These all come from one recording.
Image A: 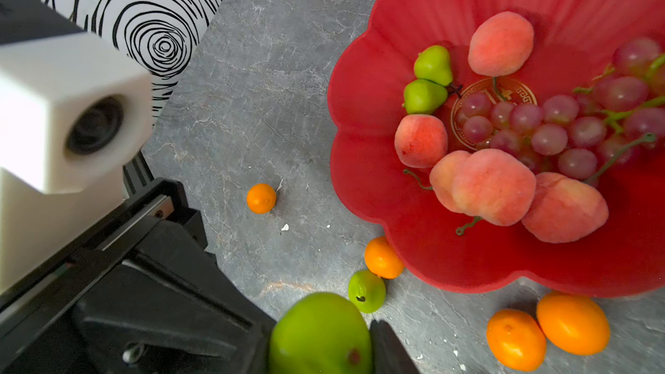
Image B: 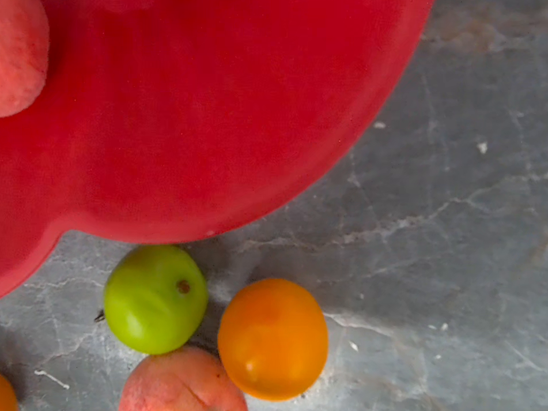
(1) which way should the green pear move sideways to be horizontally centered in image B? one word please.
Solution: Right.
